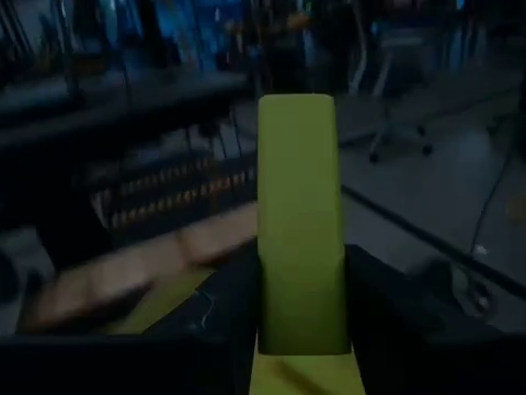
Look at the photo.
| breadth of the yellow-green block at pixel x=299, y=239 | 23 millimetres |
